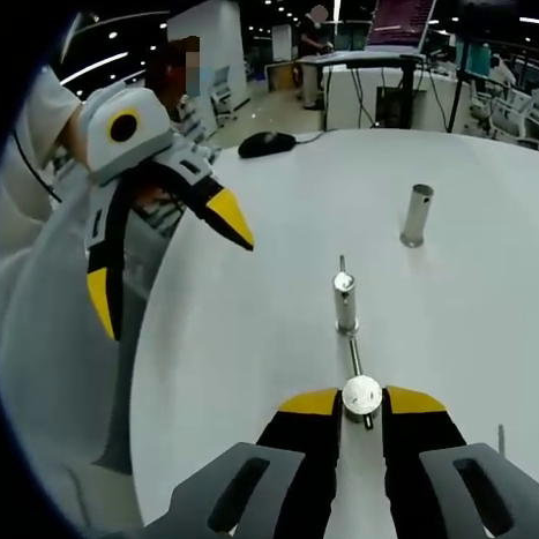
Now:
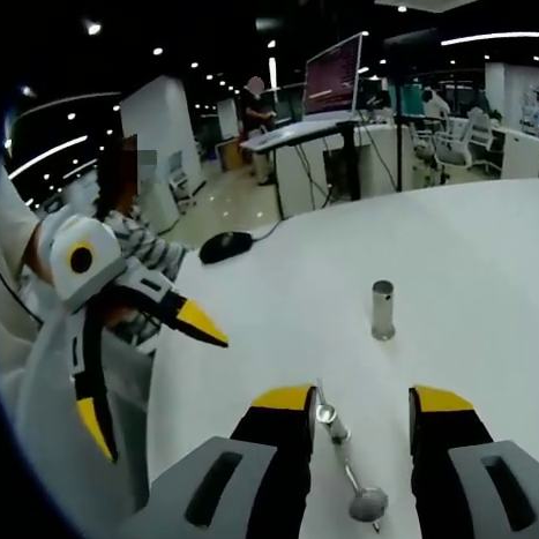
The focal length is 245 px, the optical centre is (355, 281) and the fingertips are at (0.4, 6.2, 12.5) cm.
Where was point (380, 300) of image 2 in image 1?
[417, 203]
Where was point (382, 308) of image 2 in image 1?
[417, 213]
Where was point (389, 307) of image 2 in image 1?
[423, 214]
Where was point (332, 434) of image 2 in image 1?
[342, 322]
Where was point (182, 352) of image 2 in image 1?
[202, 248]
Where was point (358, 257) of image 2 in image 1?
[399, 174]
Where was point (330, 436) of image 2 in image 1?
[338, 325]
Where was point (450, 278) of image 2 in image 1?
[485, 215]
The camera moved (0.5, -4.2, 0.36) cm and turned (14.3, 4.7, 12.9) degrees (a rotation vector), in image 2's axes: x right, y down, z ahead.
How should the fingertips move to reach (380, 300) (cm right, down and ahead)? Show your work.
Match in image 1: (417, 203)
Lens distortion: too large to triangulate
Depth ~ 21.7 cm
Right of the camera = (x - centre x) * depth / focal length = (380 - 355) * 21.7 / 245 = 2.2 cm
Down from the camera = (y - centre y) * depth / focal length = (300 - 281) * 21.7 / 245 = 1.7 cm
From the fingertips = (right, down, depth) - fingertips = (2.2, 1.7, 21.7) - (0.4, 6.2, 12.5) = (1.8, -4.5, 9.2) cm
Would closing now pinch that exact spot? no
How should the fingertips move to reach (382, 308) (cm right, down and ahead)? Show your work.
Match in image 1: (417, 213)
Lens distortion: too large to triangulate
Depth ~ 22.3 cm
Right of the camera = (x - centre x) * depth / focal length = (382 - 355) * 22.3 / 245 = 2.5 cm
Down from the camera = (y - centre y) * depth / focal length = (308 - 281) * 22.3 / 245 = 2.5 cm
From the fingertips = (right, down, depth) - fingertips = (2.5, 2.5, 22.3) - (0.4, 6.2, 12.5) = (2.1, -3.7, 9.8) cm
Would closing now pinch that exact spot? no
